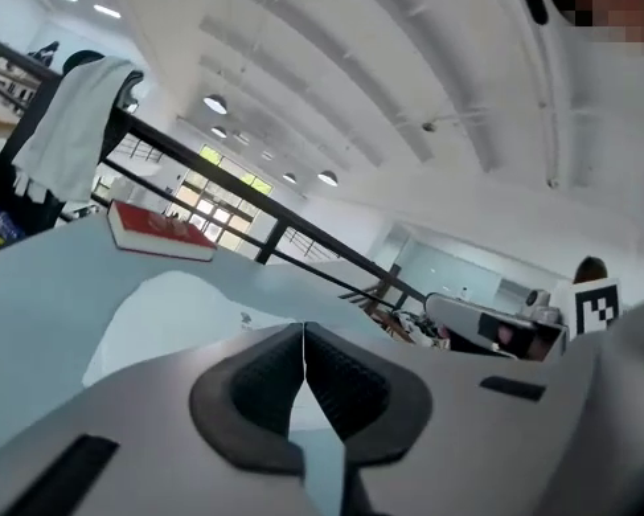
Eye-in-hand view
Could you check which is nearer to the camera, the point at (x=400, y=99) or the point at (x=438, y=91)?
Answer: point at (x=438, y=91)
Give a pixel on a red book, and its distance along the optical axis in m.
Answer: (x=160, y=230), 0.39 m
